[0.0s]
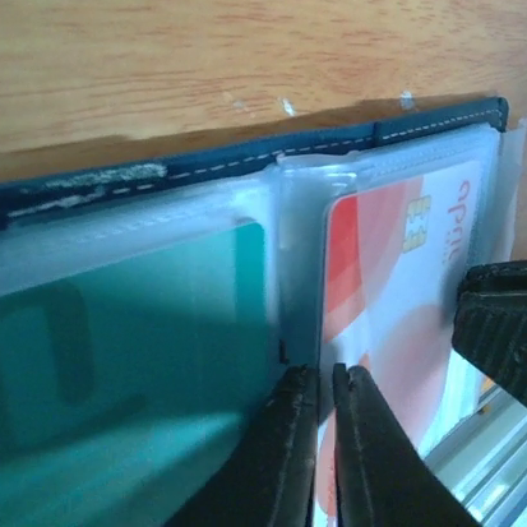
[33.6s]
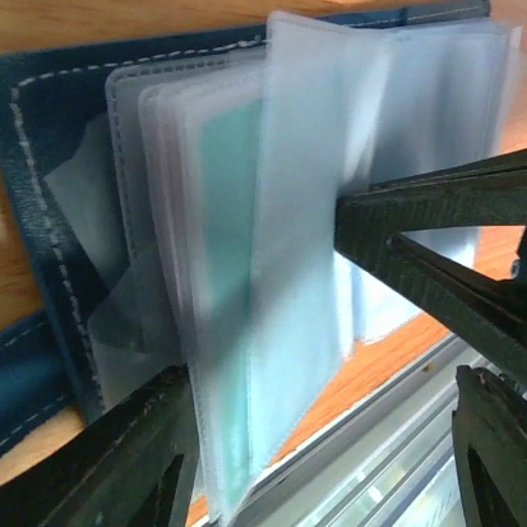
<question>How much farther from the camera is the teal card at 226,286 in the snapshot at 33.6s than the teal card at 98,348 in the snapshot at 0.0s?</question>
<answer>31 millimetres.</answer>
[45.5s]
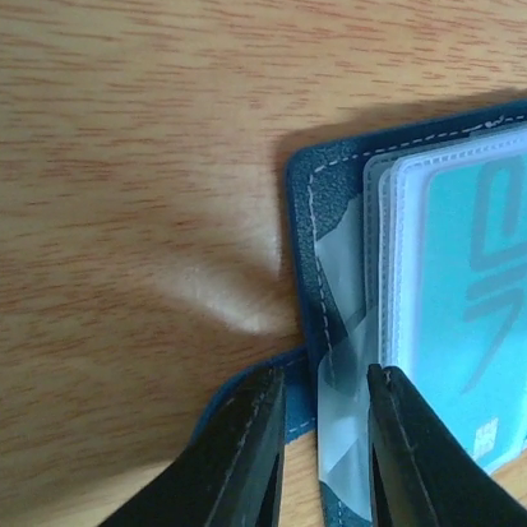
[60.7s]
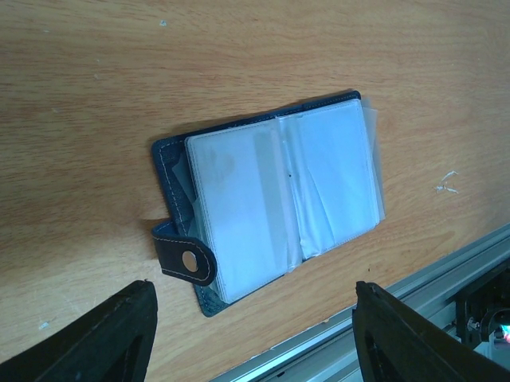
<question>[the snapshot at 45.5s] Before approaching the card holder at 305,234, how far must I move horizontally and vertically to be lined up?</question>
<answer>Left 4 millimetres, up 30 millimetres.</answer>
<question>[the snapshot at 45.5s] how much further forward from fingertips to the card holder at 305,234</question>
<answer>About 8 millimetres.</answer>
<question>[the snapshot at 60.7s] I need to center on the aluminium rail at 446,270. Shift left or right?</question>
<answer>Right.</answer>
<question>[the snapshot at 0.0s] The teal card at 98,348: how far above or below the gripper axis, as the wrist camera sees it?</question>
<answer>Up 27 millimetres.</answer>
